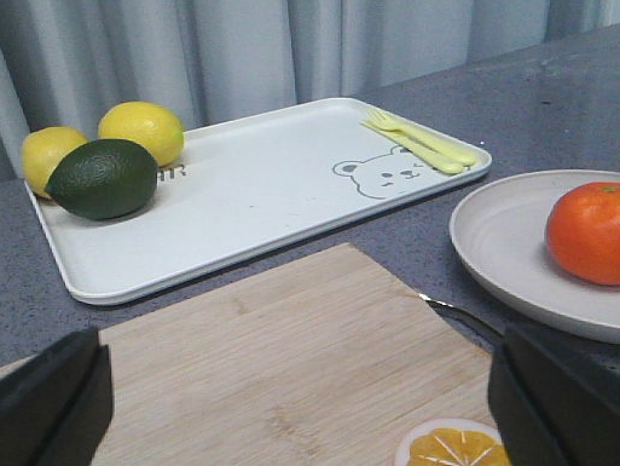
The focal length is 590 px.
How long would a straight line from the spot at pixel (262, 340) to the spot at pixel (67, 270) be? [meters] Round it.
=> 0.17 m
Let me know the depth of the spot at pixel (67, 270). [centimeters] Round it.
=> 41 cm
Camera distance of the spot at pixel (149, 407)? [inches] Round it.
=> 12 in
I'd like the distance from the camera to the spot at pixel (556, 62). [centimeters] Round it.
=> 85 cm
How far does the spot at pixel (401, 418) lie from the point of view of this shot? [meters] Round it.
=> 0.28 m
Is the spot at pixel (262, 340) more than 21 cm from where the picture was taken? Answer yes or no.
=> Yes
